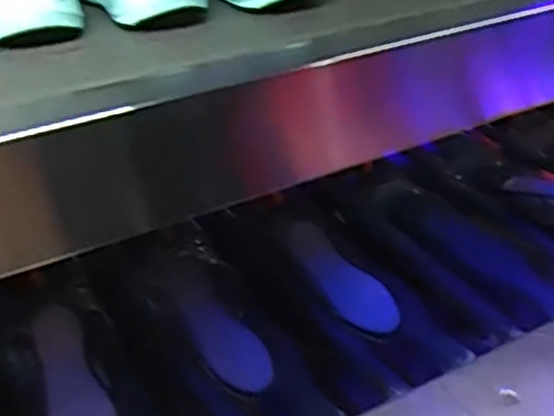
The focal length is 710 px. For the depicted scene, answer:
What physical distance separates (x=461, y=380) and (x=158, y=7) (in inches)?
20.71

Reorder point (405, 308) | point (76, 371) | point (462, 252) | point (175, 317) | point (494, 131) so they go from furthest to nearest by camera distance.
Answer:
point (494, 131) → point (462, 252) → point (405, 308) → point (175, 317) → point (76, 371)

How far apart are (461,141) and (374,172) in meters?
0.195

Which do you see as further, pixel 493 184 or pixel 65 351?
pixel 493 184

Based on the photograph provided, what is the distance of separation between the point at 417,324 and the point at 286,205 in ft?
0.845

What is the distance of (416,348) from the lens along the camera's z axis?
997mm

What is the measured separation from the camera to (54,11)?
0.544 metres

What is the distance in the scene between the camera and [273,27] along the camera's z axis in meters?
0.631

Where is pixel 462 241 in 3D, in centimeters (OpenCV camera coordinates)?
(30.6, 5.4, 117.6)

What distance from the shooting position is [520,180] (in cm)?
119.0

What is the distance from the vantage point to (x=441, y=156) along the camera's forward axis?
125.9 centimetres

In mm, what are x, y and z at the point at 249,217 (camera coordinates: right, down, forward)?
(-40, 13, 1052)

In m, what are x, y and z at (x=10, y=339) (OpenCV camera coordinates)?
(-0.342, 0.168, 0.906)

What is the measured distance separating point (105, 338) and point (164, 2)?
18.06 inches

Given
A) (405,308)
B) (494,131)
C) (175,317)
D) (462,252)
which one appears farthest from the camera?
(494,131)

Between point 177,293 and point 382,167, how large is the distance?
0.451 meters

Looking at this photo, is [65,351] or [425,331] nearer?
[65,351]

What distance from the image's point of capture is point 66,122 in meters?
0.423

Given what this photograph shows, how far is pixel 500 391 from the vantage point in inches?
31.26

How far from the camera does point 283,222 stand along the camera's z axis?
1070mm

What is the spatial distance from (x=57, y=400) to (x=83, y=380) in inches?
1.45

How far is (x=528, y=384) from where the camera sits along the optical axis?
80.2 centimetres
